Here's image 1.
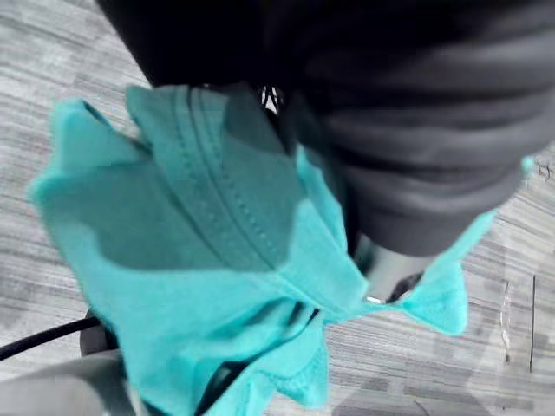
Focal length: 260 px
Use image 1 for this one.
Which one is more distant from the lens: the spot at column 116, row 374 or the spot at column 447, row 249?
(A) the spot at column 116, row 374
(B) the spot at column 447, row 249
A
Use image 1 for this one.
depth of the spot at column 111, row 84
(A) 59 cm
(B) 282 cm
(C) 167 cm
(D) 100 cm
A
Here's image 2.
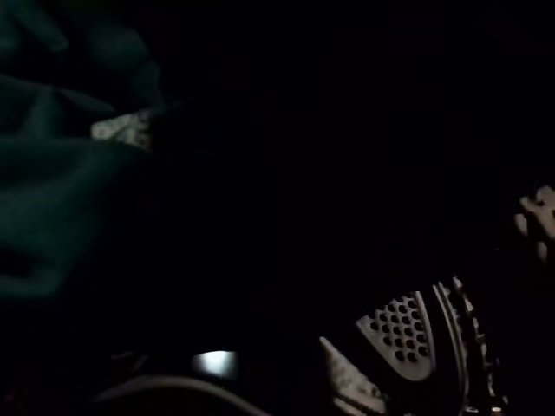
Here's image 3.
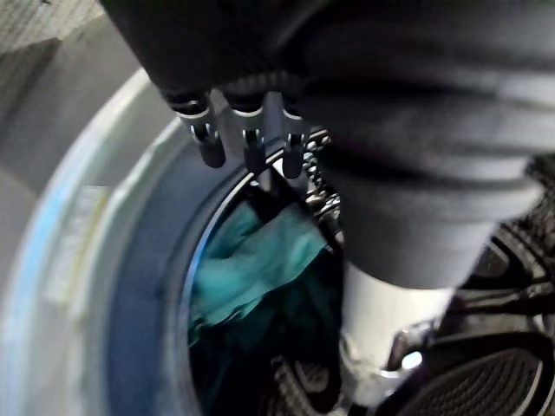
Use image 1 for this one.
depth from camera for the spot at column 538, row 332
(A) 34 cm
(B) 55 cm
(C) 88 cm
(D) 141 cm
C
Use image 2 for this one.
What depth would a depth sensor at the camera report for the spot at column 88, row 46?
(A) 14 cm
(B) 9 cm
B
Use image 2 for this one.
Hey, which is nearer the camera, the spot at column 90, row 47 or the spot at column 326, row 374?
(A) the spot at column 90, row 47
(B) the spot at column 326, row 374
A
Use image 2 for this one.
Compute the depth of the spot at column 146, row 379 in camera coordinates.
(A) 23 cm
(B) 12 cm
B
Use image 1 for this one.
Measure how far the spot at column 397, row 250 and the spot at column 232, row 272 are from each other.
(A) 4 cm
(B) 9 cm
A
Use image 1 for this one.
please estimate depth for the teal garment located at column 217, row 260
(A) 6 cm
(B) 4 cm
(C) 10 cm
A
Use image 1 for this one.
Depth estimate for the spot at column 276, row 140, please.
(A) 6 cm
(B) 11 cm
A
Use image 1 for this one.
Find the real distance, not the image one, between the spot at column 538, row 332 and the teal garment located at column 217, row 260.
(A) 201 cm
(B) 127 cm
B
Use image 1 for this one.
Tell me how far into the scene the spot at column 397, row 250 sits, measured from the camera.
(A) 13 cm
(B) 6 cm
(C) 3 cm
B
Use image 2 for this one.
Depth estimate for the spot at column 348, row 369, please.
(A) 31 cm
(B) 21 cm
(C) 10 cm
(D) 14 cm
D
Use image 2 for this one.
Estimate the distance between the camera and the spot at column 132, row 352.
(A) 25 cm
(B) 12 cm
B
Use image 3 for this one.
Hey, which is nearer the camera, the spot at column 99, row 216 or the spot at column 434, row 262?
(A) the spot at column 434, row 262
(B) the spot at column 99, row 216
A
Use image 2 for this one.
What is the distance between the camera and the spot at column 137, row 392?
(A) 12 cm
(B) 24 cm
A
